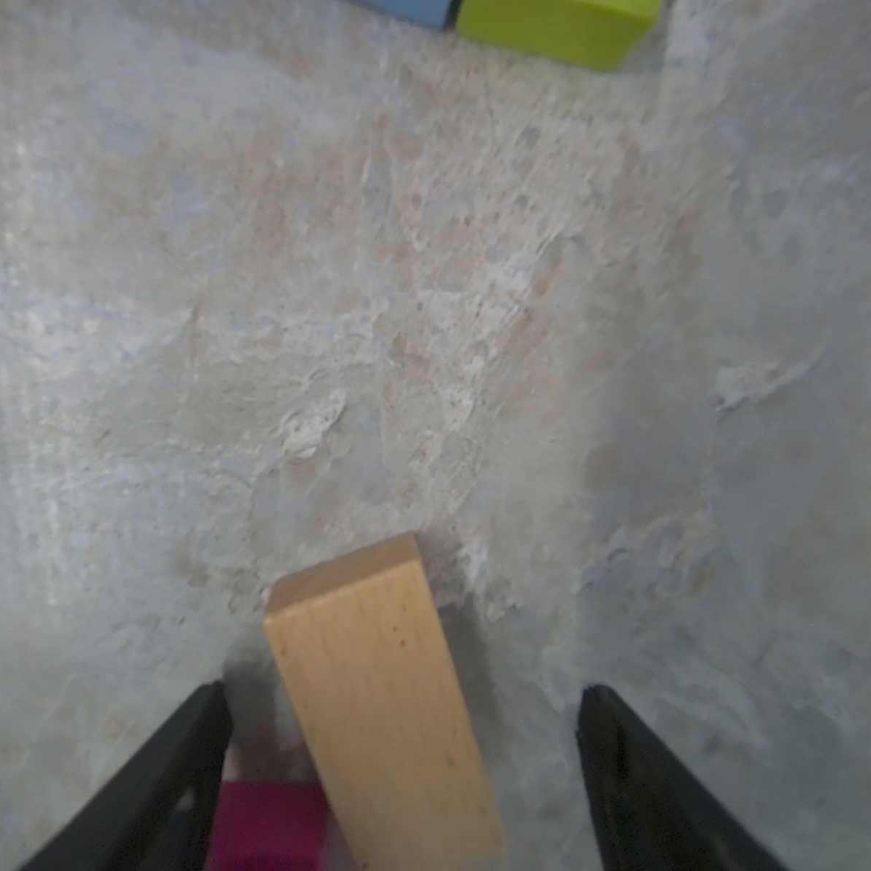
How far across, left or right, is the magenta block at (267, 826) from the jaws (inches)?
Left by 1.1 in.
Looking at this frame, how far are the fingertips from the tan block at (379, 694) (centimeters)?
1.0 cm.
